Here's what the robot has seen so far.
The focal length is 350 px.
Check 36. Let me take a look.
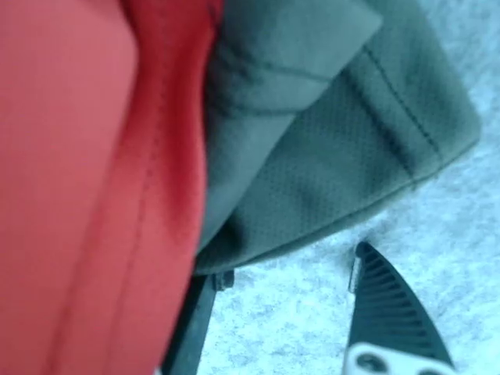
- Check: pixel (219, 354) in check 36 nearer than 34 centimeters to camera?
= yes
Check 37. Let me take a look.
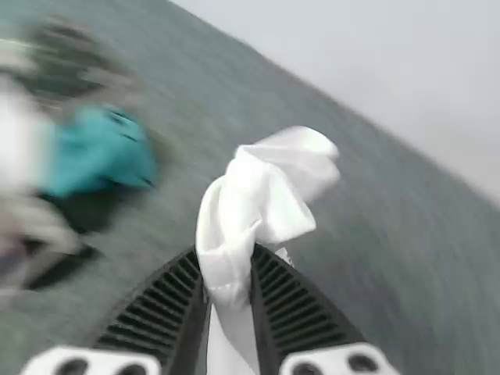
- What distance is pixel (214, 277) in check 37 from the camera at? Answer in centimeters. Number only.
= 11.5
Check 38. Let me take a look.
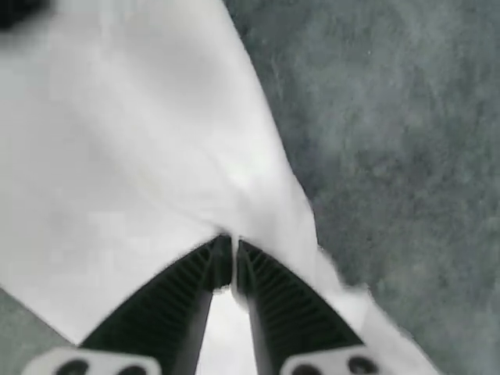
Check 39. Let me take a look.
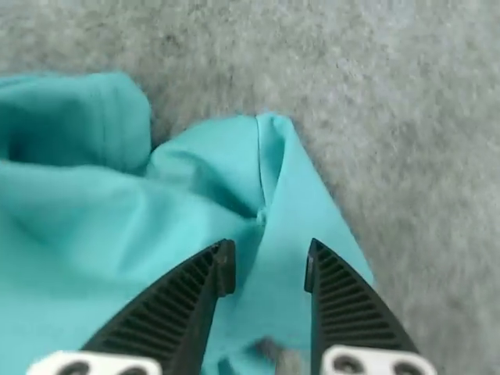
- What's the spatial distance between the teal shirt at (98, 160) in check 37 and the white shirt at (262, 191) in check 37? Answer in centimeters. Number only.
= 30.0
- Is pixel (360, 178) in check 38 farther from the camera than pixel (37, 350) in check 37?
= no
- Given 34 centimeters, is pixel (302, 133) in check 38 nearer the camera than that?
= yes
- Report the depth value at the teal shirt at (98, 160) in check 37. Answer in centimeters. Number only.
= 38.6
